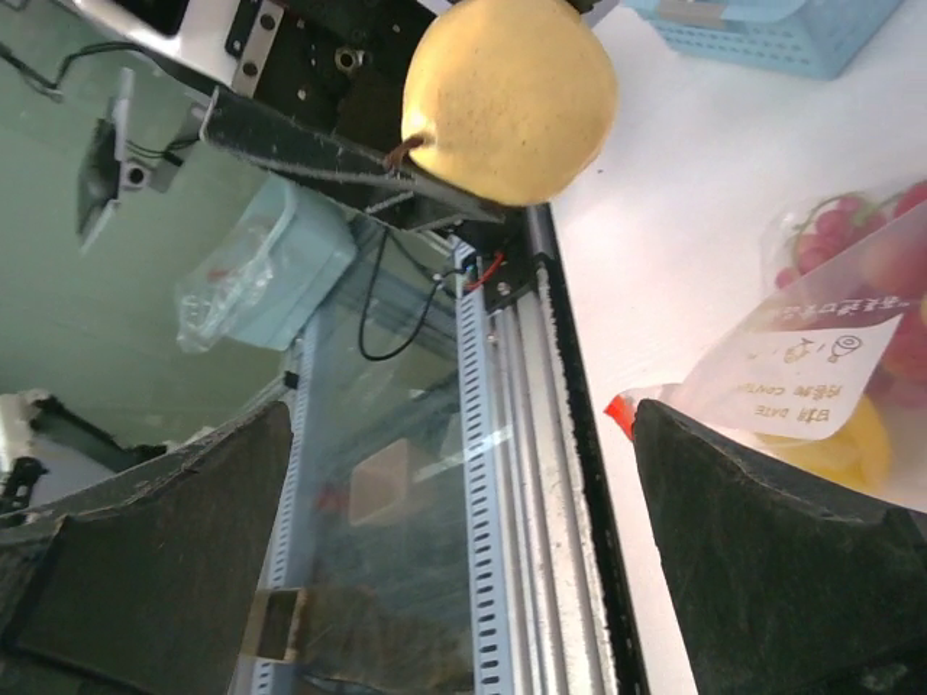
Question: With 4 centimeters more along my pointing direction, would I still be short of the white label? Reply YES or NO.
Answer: YES.

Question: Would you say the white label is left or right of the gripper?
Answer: right

